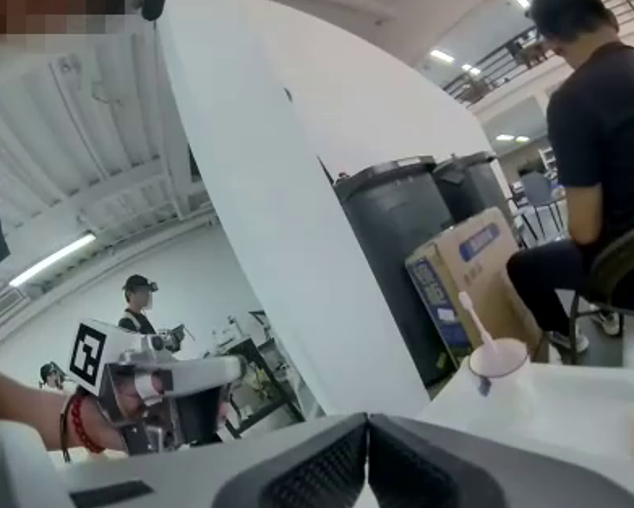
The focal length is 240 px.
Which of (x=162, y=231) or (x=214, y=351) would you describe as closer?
(x=214, y=351)

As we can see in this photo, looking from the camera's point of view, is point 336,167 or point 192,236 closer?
point 336,167

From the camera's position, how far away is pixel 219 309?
12.241ft

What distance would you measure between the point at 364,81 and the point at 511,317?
2.389 metres

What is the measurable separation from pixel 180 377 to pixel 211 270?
3975mm

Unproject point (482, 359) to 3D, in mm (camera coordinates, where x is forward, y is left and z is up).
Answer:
(245, -207, -132)

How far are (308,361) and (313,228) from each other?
0.304 m

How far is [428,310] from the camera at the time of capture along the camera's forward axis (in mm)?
797

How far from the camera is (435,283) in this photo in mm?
735

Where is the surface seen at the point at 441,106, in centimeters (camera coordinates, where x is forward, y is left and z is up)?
(274.6, -151.7, 199.4)

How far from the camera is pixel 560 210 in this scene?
2392mm

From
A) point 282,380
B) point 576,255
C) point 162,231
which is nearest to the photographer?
point 576,255

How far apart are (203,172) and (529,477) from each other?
0.783 meters

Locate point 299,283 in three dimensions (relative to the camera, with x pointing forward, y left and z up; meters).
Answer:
(0.530, 0.039, -0.062)

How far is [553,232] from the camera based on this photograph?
2.212 meters

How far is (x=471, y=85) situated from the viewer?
14.918 ft

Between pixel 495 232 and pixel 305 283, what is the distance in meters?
0.888

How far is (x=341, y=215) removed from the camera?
606 mm

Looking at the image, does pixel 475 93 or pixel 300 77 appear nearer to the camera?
pixel 300 77

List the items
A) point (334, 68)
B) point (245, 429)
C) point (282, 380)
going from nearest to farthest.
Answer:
point (245, 429) < point (282, 380) < point (334, 68)

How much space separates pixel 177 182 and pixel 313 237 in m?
2.787

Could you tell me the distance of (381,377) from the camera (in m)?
0.546

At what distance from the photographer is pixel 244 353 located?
1.602m
